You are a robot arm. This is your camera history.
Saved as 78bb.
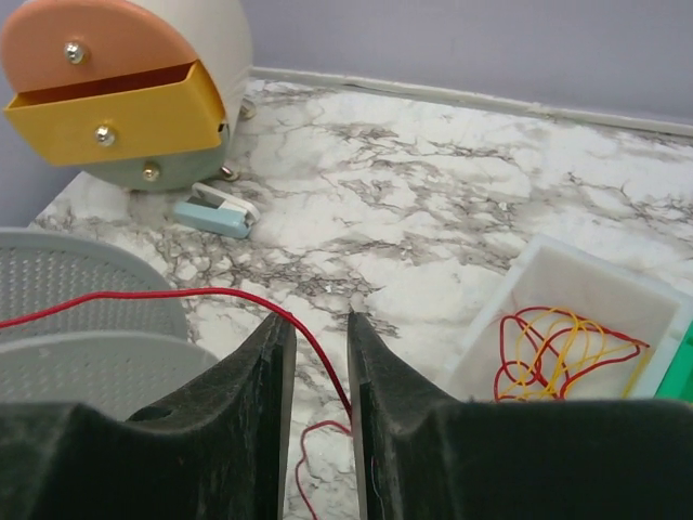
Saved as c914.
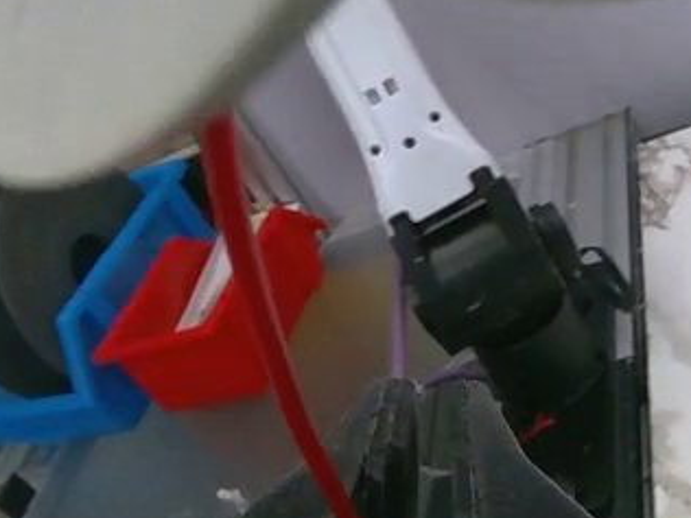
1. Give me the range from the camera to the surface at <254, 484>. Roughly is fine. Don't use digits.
sixty-five centimetres
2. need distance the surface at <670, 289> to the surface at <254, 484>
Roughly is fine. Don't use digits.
thirty centimetres
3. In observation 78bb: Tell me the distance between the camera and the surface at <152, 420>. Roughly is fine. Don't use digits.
seven centimetres
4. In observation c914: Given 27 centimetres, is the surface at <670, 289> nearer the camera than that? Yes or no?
no
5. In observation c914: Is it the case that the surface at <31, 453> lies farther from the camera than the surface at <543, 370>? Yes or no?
yes
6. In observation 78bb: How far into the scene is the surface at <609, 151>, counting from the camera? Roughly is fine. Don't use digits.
fifty-two centimetres
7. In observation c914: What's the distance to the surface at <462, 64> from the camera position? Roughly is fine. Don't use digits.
seventy-seven centimetres
